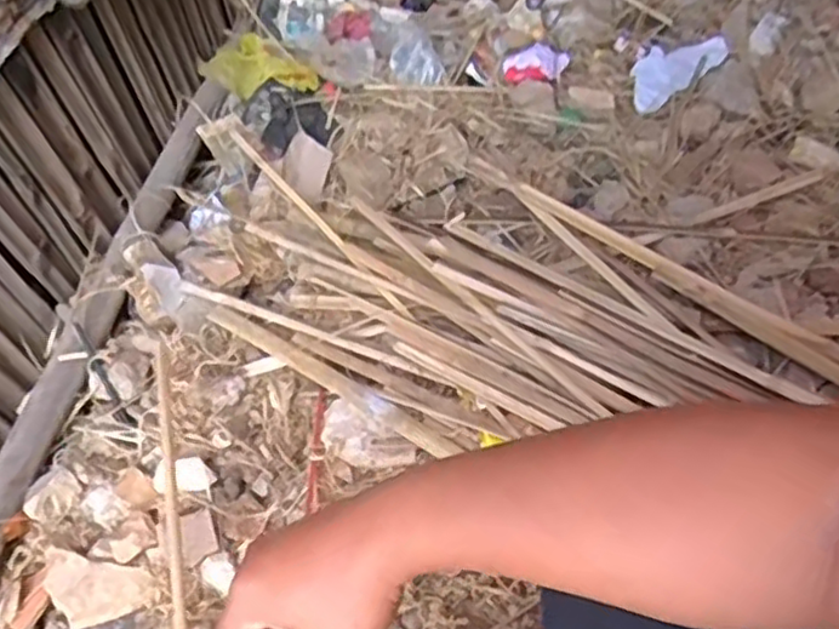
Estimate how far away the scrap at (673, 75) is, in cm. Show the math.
Edges: (633, 104), (724, 37)
Real size: about 17.6 cm
Size in the image = sqrt((724 - 633)^2 + (104 - 37)^2) = 113 px
Focal length: about 780 px
Distance = focal length * real size / size in the image = 780 * 17.6 / 113 = 121.5 cm
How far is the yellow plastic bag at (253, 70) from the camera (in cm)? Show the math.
Edges: (231, 40), (314, 92)
Real size: about 15.6 cm
Size in the image = sqrt((314 - 231)^2 + (92 - 40)^2) = 98 px
Distance = focal length * real size / size in the image = 780 * 15.6 / 98 = 124.2 cm
